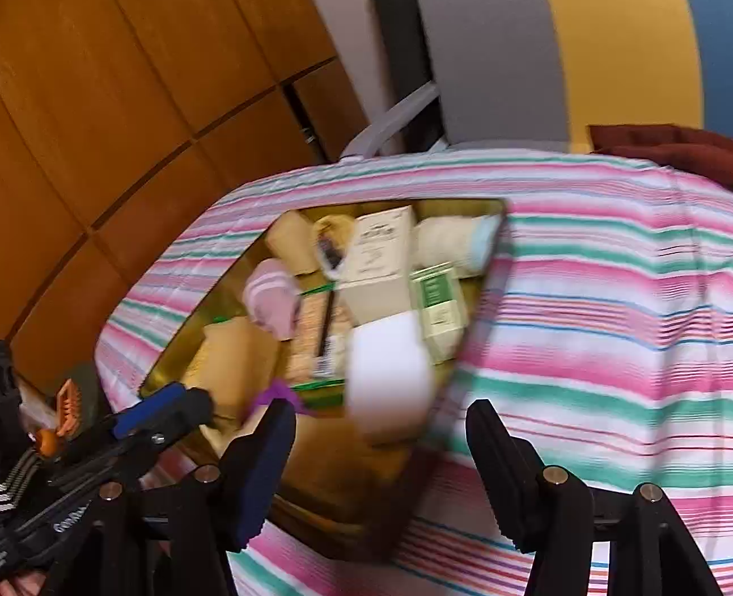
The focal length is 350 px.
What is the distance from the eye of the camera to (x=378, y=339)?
0.817 ft

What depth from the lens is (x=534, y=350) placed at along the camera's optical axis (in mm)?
214

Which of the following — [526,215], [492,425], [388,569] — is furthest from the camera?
[526,215]

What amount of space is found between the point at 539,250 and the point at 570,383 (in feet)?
0.43

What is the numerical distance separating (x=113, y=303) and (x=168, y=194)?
317 mm

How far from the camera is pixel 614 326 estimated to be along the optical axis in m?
0.20

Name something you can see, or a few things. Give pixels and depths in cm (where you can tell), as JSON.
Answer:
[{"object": "striped bedspread", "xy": [636, 347], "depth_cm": 18.1}, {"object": "wooden wardrobe", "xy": [70, 114]}, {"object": "blurred white block", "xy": [390, 370], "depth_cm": 22.4}]

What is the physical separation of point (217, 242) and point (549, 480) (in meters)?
0.62

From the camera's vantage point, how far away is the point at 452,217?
28.0 centimetres

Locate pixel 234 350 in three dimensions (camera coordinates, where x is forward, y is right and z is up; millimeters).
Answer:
(258, -104, -40)

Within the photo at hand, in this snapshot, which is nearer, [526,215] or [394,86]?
[526,215]

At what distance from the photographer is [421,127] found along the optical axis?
1054 mm

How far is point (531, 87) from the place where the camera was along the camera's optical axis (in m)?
0.71

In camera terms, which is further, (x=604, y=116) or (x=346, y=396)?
(x=604, y=116)

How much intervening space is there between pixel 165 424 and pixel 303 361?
0.440 feet

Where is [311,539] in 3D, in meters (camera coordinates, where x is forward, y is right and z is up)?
(0.137, -0.028, -0.115)

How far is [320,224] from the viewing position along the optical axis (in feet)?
0.99

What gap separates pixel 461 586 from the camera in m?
0.13
